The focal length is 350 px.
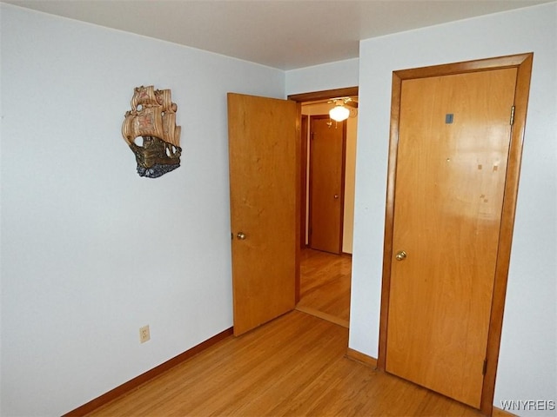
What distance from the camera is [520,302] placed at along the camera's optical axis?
188 centimetres

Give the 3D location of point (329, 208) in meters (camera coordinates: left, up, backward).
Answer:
(-0.74, 0.01, -5.11)

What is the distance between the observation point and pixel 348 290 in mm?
3852

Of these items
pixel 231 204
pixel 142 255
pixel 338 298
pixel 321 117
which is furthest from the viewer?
pixel 321 117

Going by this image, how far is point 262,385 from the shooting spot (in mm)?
2328

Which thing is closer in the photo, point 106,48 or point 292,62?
point 106,48

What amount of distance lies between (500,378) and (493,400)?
15 centimetres

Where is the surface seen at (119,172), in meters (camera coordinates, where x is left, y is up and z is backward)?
(0.94, 0.21, -2.08)

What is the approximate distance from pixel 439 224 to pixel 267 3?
1.53 meters

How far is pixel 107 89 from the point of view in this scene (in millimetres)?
1978

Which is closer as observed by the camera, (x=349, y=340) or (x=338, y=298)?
(x=349, y=340)

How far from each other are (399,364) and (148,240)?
1878 millimetres

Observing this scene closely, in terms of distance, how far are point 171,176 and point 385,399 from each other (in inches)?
78.3

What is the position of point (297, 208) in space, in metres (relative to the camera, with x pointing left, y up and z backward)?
(-0.17, 0.00, -3.26)

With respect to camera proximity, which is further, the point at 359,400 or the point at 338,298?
the point at 338,298

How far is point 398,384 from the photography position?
233 cm

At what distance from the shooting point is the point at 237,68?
270cm

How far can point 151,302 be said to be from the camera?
7.69 feet

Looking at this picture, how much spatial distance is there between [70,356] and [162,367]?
66 centimetres

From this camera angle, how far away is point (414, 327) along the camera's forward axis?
2.28 meters

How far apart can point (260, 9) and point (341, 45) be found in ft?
2.69

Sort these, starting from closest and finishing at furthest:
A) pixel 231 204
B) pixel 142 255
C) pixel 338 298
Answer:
pixel 142 255, pixel 231 204, pixel 338 298

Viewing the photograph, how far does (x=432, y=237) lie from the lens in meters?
2.12
